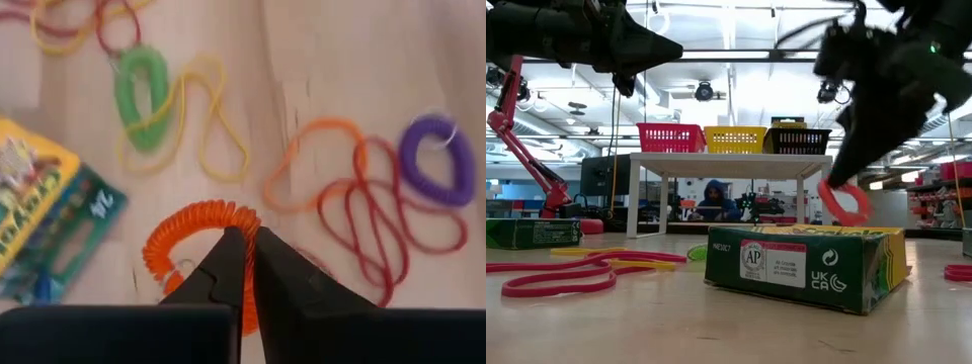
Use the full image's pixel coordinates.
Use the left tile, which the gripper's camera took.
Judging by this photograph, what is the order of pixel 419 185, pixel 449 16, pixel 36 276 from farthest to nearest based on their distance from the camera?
1. pixel 449 16
2. pixel 419 185
3. pixel 36 276

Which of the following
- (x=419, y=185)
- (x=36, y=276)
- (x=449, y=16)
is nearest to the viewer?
(x=36, y=276)

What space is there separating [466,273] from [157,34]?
22.9 centimetres

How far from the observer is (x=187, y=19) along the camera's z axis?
0.208 metres

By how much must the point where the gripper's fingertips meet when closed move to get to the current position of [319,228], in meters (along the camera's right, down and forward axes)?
(0.039, 0.006, 0.075)

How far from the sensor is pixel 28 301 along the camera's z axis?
0.150 meters

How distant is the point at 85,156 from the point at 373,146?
0.167m

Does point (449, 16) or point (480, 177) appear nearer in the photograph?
point (480, 177)

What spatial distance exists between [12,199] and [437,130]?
23.9 cm

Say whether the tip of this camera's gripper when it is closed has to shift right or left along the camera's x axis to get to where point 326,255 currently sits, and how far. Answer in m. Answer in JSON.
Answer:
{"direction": "right", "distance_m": 0.042}

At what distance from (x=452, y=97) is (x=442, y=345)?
0.754ft

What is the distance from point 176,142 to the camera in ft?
0.606

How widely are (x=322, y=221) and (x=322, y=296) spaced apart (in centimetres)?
12.6

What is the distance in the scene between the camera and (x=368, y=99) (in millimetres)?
212

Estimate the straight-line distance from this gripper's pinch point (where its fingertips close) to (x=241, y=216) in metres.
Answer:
0.009

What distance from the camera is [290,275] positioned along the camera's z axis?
0.235 ft

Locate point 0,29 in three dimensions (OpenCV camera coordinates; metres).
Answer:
(-0.146, -0.092, 0.186)

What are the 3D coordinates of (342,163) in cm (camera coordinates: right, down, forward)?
(5.8, -1.1, 19.7)

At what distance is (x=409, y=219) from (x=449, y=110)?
8.1cm

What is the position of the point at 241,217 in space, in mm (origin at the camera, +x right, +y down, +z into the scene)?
(-1, 12, 113)

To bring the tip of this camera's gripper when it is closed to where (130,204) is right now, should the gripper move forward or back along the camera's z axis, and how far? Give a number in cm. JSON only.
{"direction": "forward", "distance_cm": 6.2}

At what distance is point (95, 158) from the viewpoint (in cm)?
17.5

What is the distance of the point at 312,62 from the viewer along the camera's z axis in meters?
0.213

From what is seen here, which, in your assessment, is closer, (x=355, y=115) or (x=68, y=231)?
(x=68, y=231)

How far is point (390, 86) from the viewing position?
0.217m

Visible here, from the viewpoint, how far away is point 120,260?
16.3 centimetres

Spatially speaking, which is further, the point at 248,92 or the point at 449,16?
the point at 449,16
